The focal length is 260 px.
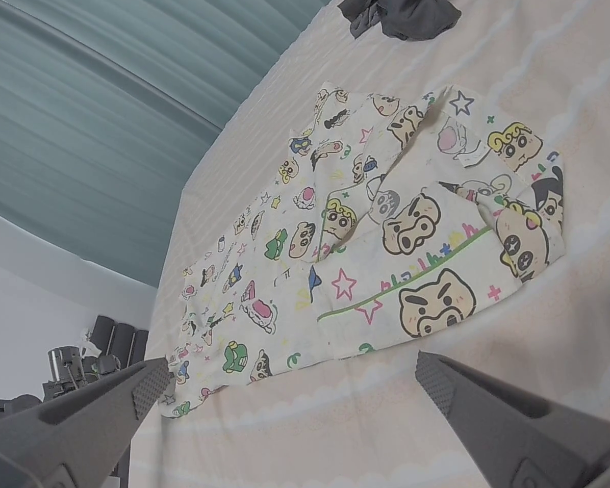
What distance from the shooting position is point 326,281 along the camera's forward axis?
236 millimetres

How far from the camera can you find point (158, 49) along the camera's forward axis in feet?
3.606

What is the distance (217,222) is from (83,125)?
147.9 centimetres

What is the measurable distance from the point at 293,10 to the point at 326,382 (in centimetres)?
168.4

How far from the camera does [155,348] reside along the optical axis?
0.627 metres

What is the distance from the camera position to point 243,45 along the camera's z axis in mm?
1213

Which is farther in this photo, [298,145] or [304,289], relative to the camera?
[298,145]

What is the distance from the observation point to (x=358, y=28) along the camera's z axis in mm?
479

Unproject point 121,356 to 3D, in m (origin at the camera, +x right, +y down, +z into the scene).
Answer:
(-1.385, 0.885, 1.666)

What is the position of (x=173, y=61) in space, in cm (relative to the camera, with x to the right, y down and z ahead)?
(-72.5, -101.6, 116.8)

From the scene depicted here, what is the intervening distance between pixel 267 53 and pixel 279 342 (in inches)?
61.47

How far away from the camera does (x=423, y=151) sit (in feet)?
0.784

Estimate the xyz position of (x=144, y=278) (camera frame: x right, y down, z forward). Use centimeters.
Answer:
(-152.4, 34.2, 225.5)

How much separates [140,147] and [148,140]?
0.262 ft

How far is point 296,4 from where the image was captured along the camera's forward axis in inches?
44.30

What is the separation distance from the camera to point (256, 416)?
257 millimetres

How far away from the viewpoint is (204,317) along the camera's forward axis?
445mm

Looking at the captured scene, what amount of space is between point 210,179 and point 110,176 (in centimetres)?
118.4

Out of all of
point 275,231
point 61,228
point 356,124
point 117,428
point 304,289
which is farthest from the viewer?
point 61,228

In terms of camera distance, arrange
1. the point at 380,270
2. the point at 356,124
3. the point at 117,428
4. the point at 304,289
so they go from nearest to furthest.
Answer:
the point at 117,428 < the point at 380,270 < the point at 304,289 < the point at 356,124

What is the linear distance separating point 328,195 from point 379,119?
0.380 feet

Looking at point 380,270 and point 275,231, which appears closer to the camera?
point 380,270

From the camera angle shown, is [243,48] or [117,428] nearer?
[117,428]
